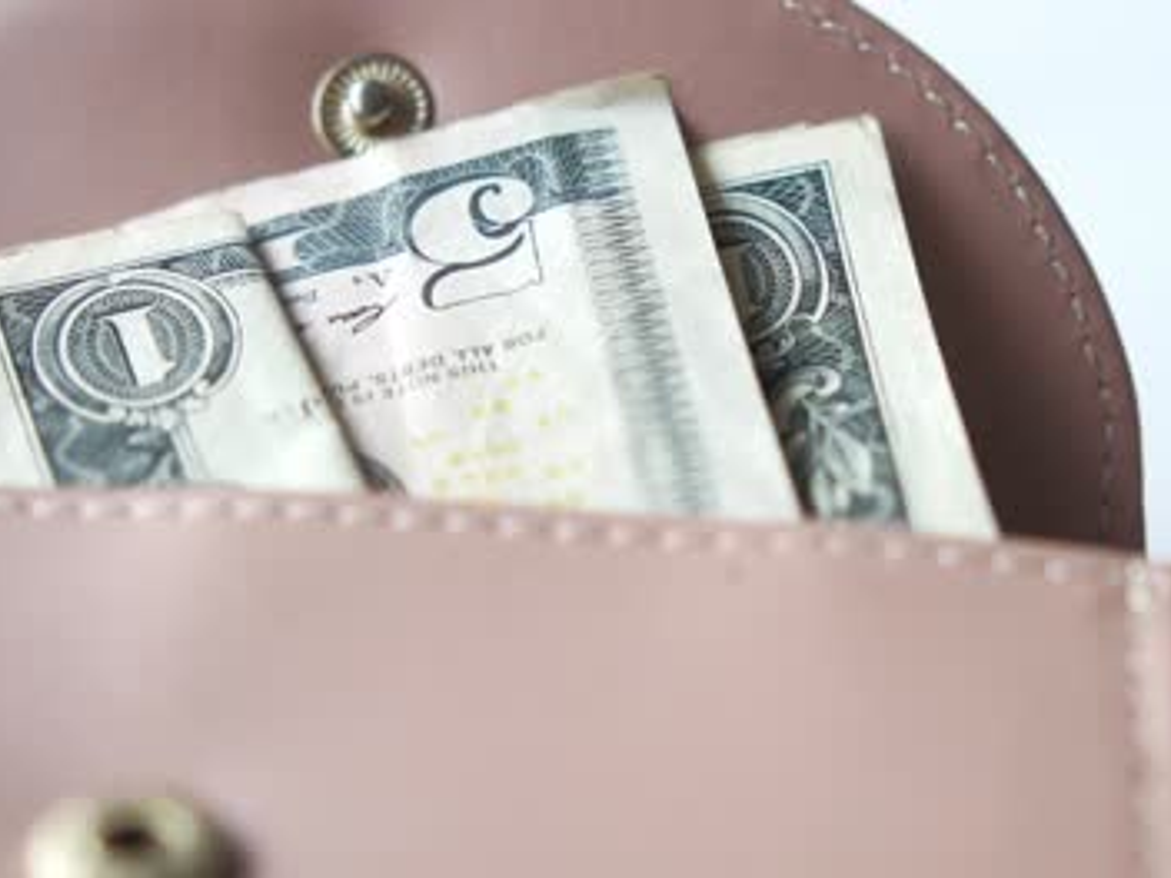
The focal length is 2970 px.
Prompt: Before I do anything, I need to know how wide the wallet snap button at (x=370, y=101) is.
Response: Somewhere near 0.4 inches.

Prompt: I want to know how far the us dollar bill at (x=527, y=310) is from the wallet snap button at (x=370, y=101).
Response: Somewhere around 1.2 inches.

